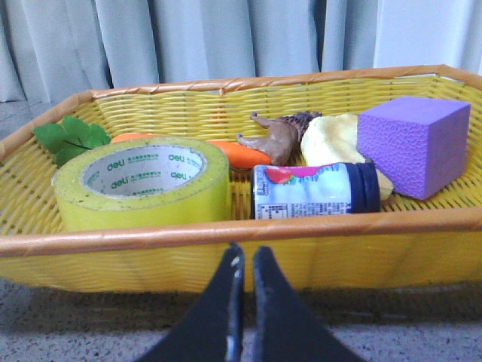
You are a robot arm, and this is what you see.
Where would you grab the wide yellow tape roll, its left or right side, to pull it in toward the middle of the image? right
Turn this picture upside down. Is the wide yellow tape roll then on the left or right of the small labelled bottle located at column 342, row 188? right
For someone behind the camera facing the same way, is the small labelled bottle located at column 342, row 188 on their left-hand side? no
